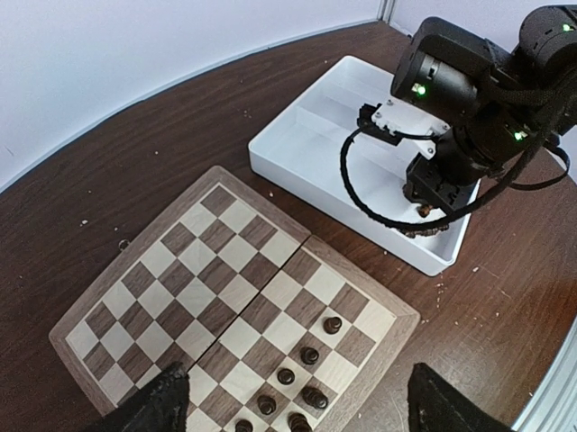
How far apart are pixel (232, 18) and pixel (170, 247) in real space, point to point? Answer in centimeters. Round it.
42
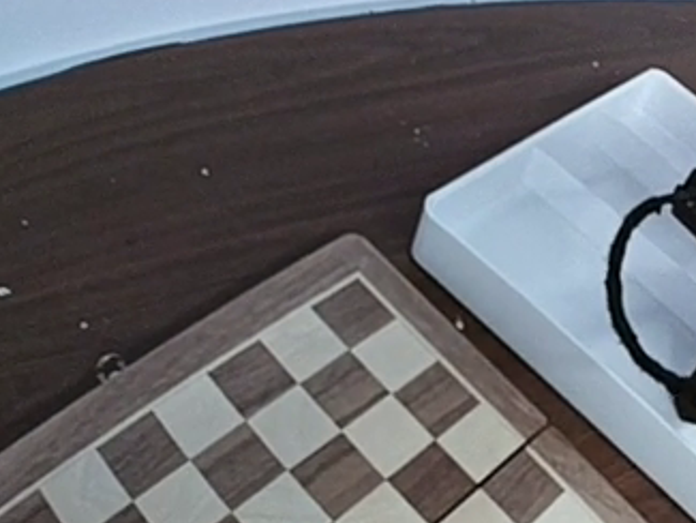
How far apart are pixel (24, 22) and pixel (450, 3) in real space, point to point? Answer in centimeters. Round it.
34
